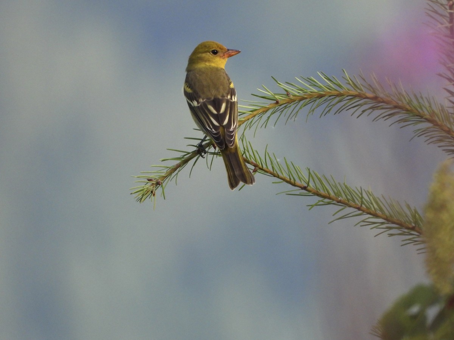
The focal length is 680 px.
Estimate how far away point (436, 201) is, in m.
0.407
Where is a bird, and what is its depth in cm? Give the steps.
Location: (217, 106)
Edges: (199, 43), (237, 185)
Size in the image = sqrt((237 - 199)**2 + (185 - 43)**2) = 147 px
Physical size ~ 16.5 cm
Depth = focal length * physical size / size in the image = 680 * 16.5 / 147 = 76.3 cm
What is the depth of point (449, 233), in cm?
39.7
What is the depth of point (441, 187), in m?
0.411
